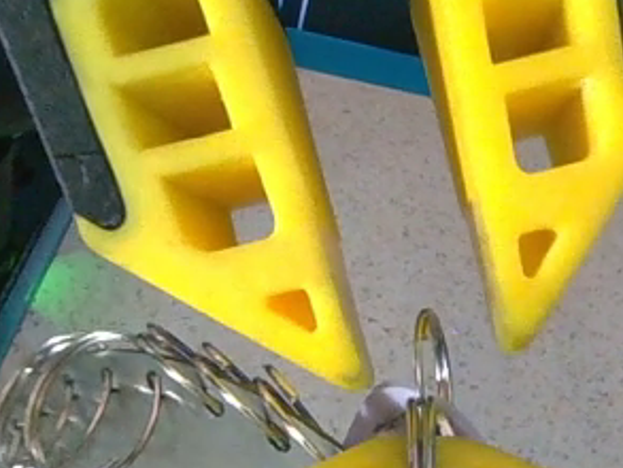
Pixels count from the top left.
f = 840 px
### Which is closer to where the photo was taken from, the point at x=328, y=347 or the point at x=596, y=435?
the point at x=328, y=347

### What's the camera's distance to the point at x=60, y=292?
38.5 centimeters

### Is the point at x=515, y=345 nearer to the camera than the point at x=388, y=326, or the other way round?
the point at x=515, y=345

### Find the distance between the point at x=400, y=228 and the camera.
46.6 centimeters

